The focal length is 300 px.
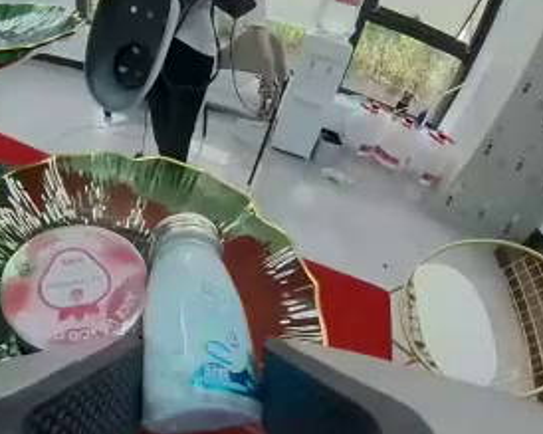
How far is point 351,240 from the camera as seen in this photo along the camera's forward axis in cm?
176.1

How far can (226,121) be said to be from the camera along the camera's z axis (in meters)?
2.290

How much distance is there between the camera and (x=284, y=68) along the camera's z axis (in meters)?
1.628

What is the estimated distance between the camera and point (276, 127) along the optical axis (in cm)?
207.0

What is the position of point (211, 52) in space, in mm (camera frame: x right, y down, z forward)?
(-195, -577, 946)

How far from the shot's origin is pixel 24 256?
11.0cm

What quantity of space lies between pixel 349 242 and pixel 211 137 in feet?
3.933

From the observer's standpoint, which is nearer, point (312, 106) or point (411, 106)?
point (312, 106)

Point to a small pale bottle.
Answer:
(197, 324)

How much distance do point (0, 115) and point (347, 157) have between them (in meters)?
2.662

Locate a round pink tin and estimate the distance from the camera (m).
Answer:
[76, 284], 0.113 m

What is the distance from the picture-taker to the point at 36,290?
0.103 metres

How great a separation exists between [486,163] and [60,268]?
7.701ft

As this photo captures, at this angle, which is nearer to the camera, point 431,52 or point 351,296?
point 351,296

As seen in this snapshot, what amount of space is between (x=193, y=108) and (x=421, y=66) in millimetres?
2069

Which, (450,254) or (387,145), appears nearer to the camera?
(450,254)

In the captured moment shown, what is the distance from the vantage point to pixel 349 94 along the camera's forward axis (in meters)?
2.384

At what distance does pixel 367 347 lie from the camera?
1.184 ft

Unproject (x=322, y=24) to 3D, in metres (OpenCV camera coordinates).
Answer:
(0.353, -1.170, 1.669)
